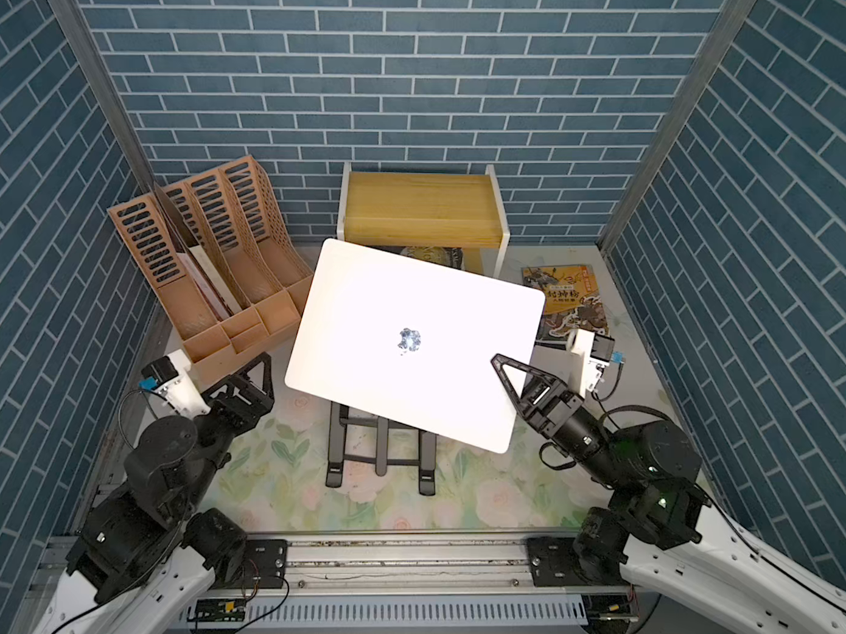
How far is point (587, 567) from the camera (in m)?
0.67
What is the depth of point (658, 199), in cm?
106.0
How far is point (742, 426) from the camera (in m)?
0.81
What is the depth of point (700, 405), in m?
0.92
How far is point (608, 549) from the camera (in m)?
0.64
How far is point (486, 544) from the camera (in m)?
0.79
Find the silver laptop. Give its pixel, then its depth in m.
(412, 342), 0.589 m
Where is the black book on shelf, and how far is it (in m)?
(440, 254), 0.971 m
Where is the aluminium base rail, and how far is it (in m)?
(503, 572), 0.753 m
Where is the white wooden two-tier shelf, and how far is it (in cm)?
(460, 218), 82.4 cm
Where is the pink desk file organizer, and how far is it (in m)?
(226, 266), 1.023 m
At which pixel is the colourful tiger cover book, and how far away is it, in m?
(572, 302), 1.083 m
